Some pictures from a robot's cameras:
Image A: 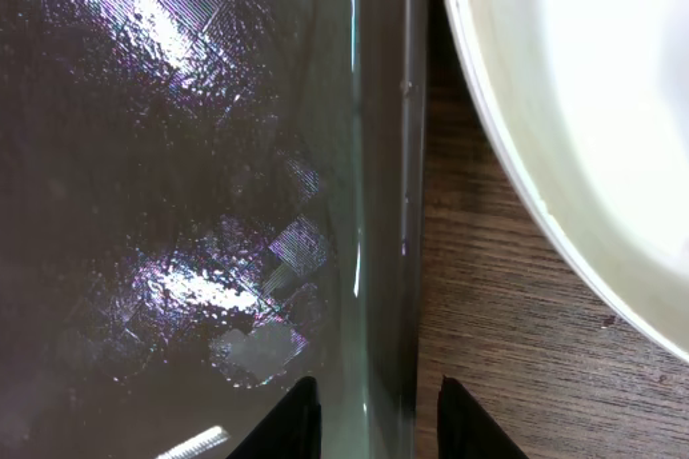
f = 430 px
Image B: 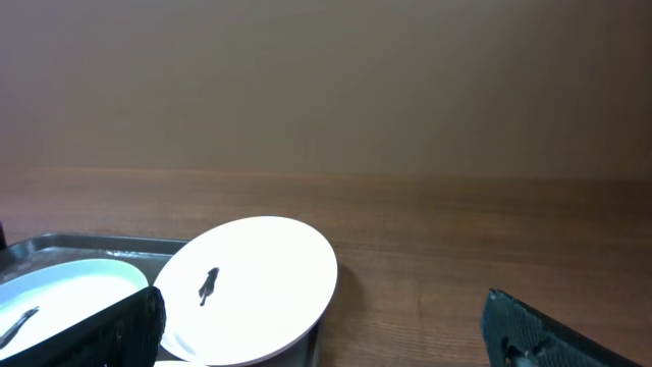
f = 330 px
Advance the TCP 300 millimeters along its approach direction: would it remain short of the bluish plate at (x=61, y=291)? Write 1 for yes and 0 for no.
0
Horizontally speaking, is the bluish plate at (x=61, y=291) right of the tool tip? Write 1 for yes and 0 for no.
0
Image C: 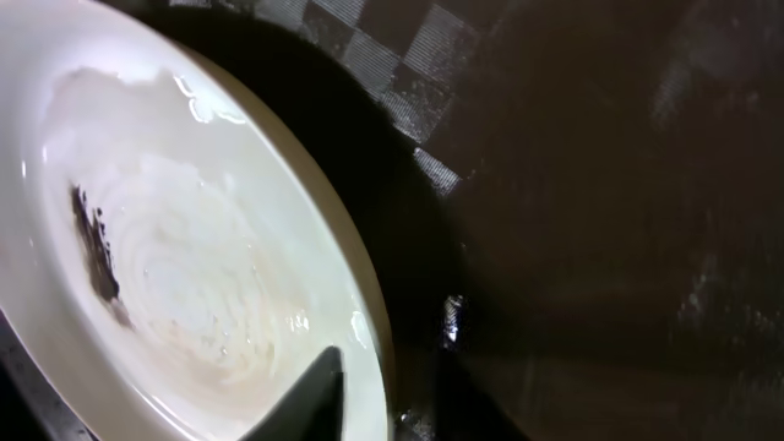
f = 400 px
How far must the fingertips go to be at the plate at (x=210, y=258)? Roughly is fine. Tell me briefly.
59 millimeters away.
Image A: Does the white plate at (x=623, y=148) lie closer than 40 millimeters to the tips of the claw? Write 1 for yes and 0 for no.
0
